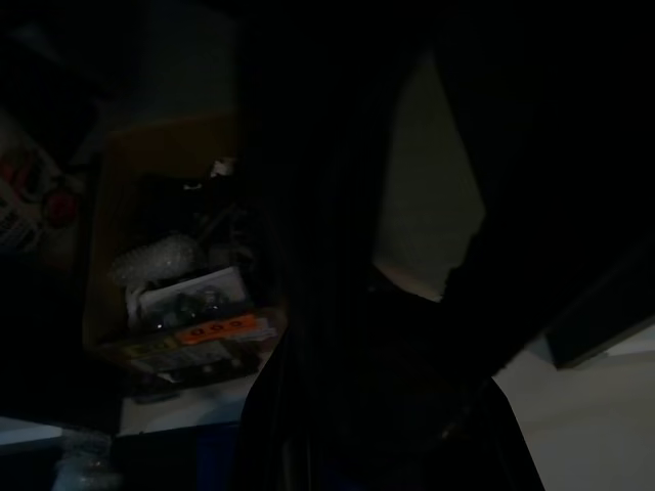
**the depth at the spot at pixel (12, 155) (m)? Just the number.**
0.654

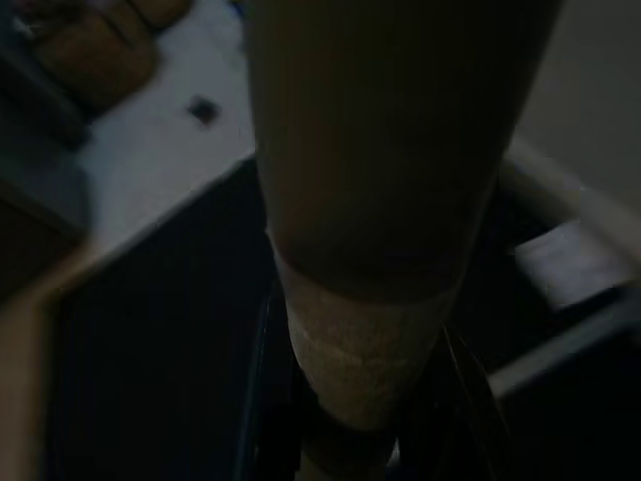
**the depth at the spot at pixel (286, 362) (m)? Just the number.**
0.066

